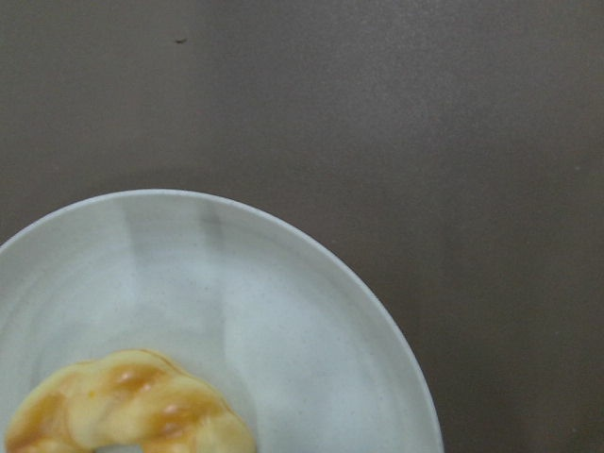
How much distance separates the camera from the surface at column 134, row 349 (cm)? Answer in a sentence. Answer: The surface at column 134, row 349 sits 15.4 cm from the camera.
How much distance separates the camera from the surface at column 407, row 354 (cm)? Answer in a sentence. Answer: The surface at column 407, row 354 sits 13.7 cm from the camera.
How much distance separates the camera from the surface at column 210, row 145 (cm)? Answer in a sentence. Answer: The surface at column 210, row 145 sits 16.3 cm from the camera.
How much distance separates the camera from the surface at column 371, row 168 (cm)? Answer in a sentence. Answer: The surface at column 371, row 168 sits 15.6 cm from the camera.
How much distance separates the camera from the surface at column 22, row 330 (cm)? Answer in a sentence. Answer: The surface at column 22, row 330 sits 15.9 cm from the camera.
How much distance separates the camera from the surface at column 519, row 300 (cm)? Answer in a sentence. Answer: The surface at column 519, row 300 sits 14.9 cm from the camera.
